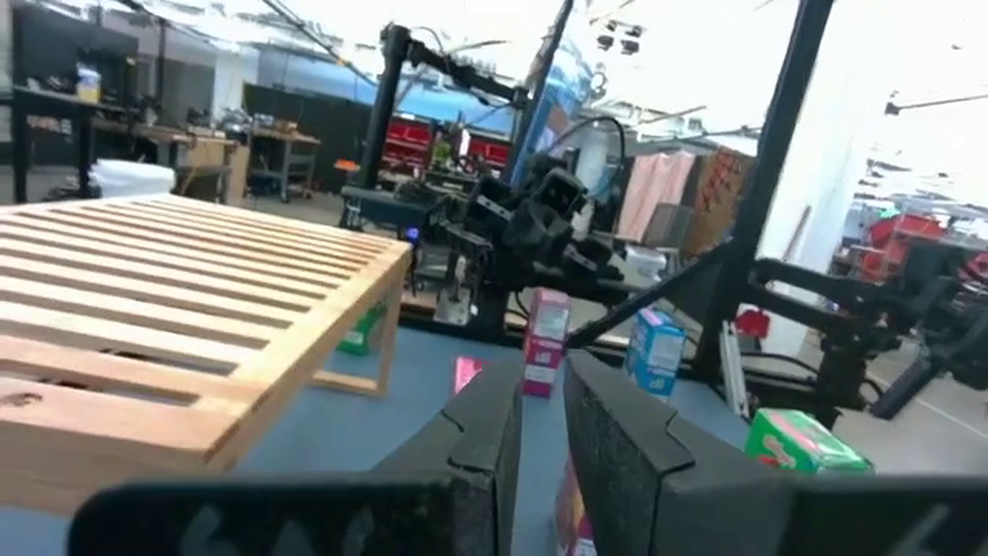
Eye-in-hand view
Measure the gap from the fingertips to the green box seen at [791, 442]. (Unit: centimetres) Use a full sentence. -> Measured at the fingertips, my distance to the green box seen at [791, 442] is 32.5cm.
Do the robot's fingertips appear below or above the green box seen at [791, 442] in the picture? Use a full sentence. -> In the picture, the robot's fingertips are above the green box seen at [791, 442].
